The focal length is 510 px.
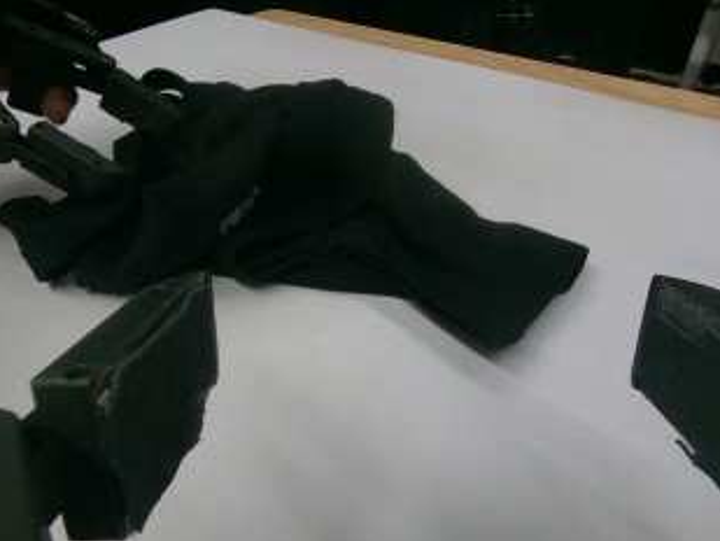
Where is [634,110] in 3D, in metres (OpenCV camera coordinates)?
(0.200, -0.116, 0.362)

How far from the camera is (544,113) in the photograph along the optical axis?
365mm

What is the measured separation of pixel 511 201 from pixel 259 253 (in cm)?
14.2

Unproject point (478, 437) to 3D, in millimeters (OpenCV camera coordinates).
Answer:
(42, 58, 176)

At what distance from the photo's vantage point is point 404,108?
1.267 ft

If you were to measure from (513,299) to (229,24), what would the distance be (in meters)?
0.525

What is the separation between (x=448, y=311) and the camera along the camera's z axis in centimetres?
21.0

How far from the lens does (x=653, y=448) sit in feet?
0.551

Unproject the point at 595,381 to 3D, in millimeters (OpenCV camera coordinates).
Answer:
(90, 42, 190)

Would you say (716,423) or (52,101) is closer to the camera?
(716,423)

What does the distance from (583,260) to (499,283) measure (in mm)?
47

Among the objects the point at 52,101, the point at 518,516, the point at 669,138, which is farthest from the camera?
the point at 669,138

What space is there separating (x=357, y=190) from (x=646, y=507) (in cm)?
17.0

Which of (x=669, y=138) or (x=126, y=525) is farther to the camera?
(x=669, y=138)

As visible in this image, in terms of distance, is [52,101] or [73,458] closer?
[73,458]

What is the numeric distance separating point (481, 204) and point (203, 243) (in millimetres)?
150

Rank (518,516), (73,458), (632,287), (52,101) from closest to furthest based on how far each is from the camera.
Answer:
(73,458)
(518,516)
(632,287)
(52,101)

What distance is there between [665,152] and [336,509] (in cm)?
29.4

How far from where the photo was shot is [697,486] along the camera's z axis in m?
0.157

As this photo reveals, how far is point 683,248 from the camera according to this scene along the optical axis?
9.61 inches

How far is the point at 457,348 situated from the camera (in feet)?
0.678

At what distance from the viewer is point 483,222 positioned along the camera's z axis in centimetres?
23.6

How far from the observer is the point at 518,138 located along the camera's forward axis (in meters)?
0.339
